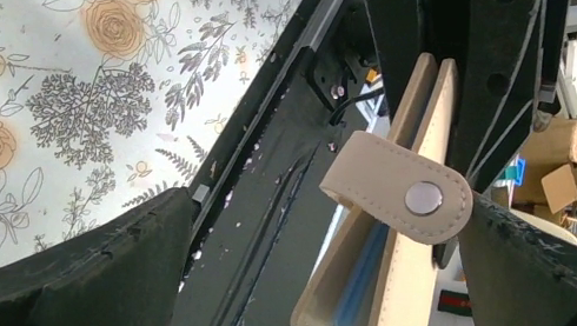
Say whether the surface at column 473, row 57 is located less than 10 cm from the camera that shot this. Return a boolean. false
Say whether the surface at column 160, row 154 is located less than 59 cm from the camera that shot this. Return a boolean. true
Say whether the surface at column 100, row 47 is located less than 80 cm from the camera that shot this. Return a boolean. true
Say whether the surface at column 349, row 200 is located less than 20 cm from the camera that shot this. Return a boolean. true
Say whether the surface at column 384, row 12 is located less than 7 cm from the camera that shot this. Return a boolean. false
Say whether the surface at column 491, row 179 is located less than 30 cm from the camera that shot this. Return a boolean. true
